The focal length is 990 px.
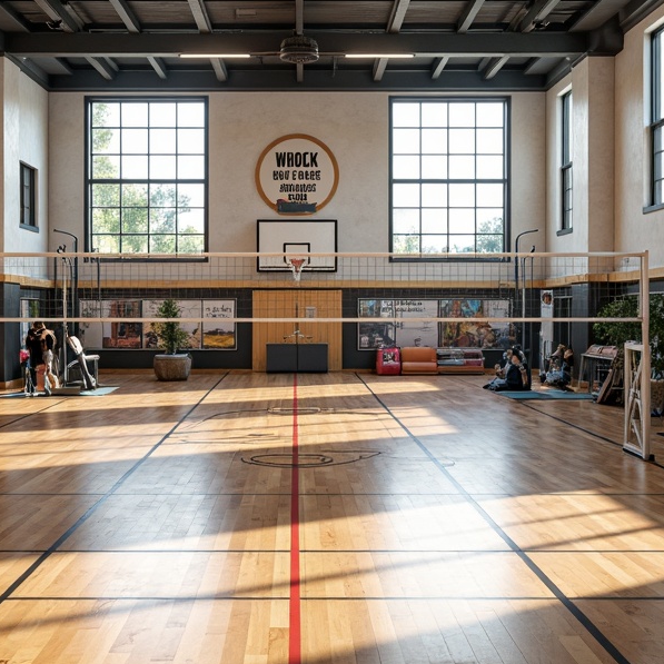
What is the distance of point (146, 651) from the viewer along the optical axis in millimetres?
4677

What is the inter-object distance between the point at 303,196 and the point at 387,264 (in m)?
2.53

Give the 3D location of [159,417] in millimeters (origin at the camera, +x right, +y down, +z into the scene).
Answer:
(-2488, 1227, 14244)

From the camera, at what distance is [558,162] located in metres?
21.8

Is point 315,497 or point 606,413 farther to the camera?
point 606,413

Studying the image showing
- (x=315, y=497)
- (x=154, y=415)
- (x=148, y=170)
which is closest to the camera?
(x=315, y=497)

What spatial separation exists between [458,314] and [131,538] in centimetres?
1659

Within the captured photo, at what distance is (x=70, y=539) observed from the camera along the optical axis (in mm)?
6895

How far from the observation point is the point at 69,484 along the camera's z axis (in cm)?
901

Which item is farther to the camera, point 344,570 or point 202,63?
point 202,63

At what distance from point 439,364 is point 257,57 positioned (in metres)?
7.97

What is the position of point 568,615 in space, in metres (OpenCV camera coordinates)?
(1.23, 1.47, 5.31)

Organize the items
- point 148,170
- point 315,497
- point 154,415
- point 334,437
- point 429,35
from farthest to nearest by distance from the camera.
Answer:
point 148,170 → point 429,35 → point 154,415 → point 334,437 → point 315,497

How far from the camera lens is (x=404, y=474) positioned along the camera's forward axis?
31.5ft

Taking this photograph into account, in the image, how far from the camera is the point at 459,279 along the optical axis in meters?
22.9

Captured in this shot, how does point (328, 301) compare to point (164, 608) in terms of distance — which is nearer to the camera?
point (164, 608)

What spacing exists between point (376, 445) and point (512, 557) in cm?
503

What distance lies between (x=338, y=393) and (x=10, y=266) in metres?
6.80

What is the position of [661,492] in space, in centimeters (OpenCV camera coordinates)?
(287, 139, 889)

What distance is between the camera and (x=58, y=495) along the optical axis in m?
8.49

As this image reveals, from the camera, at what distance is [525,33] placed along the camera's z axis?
61.9 feet

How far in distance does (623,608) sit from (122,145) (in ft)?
63.4

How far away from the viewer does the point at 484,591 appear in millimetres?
5743
